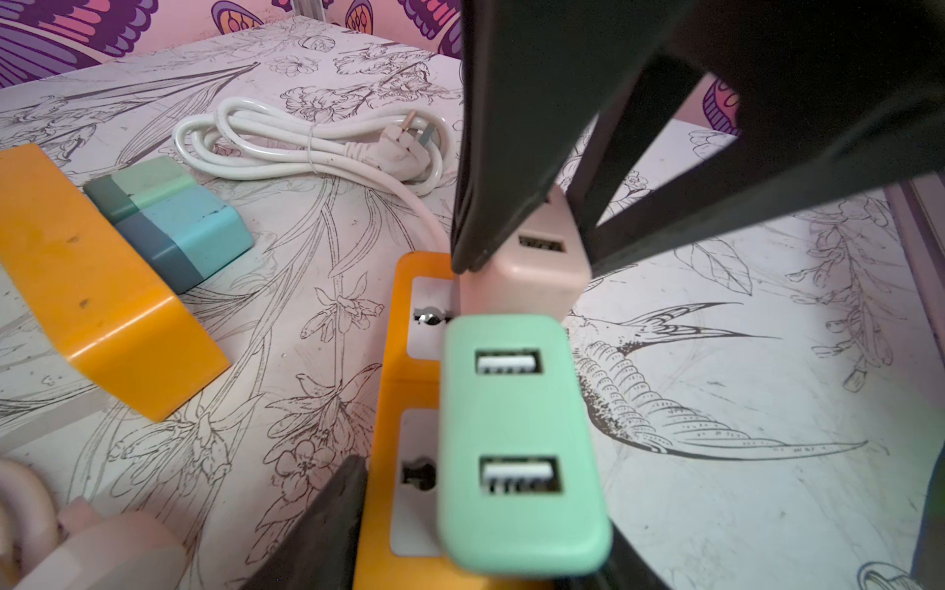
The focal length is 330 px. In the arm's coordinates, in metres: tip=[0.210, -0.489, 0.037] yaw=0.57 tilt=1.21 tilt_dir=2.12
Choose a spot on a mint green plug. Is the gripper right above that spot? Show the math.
Mint green plug: at (546, 537)
Spot straight below the gripper: (453, 499)
Offset right in the image: about 0.012 m
Offset up in the image: about -0.018 m
Image right, in the arm's axes = (cos(yaw), sin(yaw)) = (cos(0.57), sin(0.57)) = (0.842, 0.540)
Image up, in the arm's axes = (-sin(yaw), cos(yaw)) = (-0.540, 0.842)
Move = offset right * image right + offset up * image up = 0.012 * (0.842, 0.540) + (-0.018) * (-0.540, 0.842) = (0.020, -0.009) m
Goal = tip + move = (0.210, -0.489) + (0.020, -0.009) = (0.230, -0.498) m
Length of the move = sqrt(0.020^2 + (-0.009)^2) = 0.022 m
Lined up (within 0.02 m)? 0.022 >= 0.02, so no
